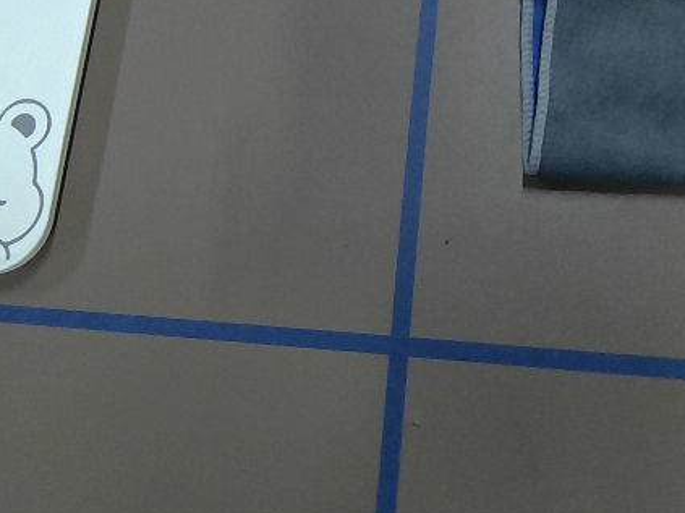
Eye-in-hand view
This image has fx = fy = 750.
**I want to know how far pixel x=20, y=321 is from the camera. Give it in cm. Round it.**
43 centimetres

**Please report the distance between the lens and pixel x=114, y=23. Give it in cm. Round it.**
46 centimetres

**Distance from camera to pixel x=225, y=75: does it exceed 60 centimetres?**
nope

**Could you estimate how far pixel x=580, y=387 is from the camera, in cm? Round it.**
37 centimetres

